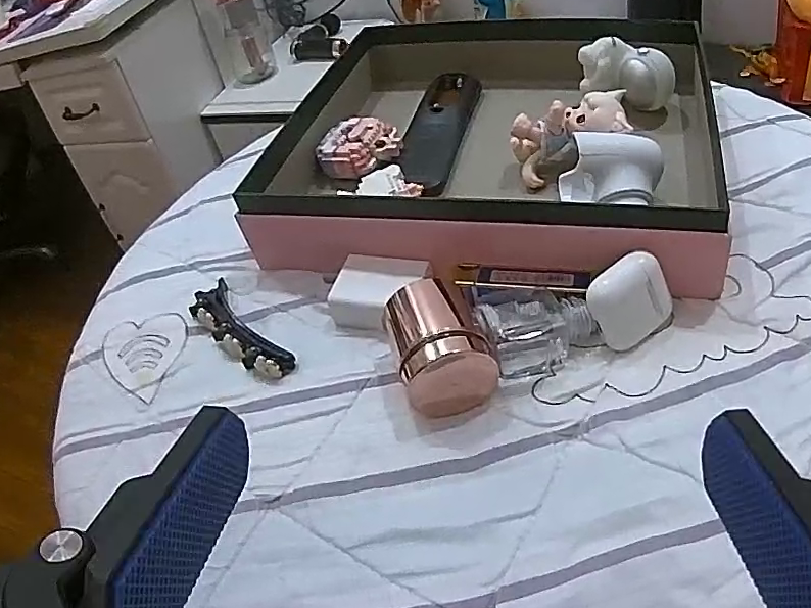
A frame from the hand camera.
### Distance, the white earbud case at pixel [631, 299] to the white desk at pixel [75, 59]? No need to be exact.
In the real scene, the white earbud case at pixel [631, 299] and the white desk at pixel [75, 59] are separated by 111 centimeters, point to point.

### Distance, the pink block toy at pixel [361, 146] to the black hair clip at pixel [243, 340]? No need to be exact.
In the real scene, the pink block toy at pixel [361, 146] and the black hair clip at pixel [243, 340] are separated by 16 centimeters, point to point.

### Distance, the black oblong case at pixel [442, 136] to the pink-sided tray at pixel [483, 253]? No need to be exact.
In the real scene, the black oblong case at pixel [442, 136] and the pink-sided tray at pixel [483, 253] are separated by 14 centimeters, point to point.

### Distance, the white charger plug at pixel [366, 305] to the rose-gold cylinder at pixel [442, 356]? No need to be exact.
In the real scene, the white charger plug at pixel [366, 305] and the rose-gold cylinder at pixel [442, 356] are separated by 7 centimeters, point to point.

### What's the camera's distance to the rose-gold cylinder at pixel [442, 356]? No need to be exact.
From the viewpoint of this photo, the rose-gold cylinder at pixel [442, 356] is 27 centimeters away.

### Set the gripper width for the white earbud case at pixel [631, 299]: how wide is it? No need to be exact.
The white earbud case at pixel [631, 299] is approximately 4 centimeters in width.

